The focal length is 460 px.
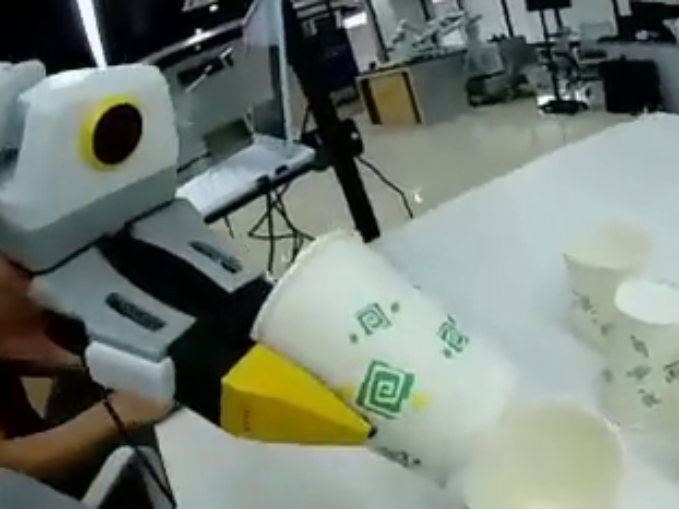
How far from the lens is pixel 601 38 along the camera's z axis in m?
3.463

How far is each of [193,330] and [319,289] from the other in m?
0.045

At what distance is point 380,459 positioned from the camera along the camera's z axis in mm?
305

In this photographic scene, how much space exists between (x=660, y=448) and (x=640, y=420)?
2.6 cm

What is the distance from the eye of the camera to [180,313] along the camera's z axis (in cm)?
15.3

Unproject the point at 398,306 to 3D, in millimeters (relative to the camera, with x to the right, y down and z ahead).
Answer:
(19, 17, 147)

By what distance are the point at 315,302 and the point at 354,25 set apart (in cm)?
622.9

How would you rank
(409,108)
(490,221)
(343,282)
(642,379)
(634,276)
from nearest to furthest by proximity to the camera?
(343,282) → (642,379) → (634,276) → (490,221) → (409,108)

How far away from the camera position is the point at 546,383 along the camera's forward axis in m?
0.313

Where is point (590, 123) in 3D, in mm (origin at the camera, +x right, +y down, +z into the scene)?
(1972, -1192, 3280)

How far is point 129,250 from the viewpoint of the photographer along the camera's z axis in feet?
0.569

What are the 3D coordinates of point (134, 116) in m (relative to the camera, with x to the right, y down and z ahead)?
(-0.075, -0.054, 0.152)

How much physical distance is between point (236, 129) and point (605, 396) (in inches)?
228.91

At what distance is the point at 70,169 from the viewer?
13.7 centimetres

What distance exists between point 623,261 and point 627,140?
25.23 inches

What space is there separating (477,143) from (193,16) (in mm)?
3665

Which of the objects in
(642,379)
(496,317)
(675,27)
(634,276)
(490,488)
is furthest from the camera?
(675,27)

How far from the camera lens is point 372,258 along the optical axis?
156 mm

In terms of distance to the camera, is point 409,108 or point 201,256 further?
point 409,108

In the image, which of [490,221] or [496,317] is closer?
[496,317]

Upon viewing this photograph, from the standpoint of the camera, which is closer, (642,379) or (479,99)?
(642,379)

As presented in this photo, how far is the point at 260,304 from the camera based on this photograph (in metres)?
0.163

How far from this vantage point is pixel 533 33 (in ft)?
14.762
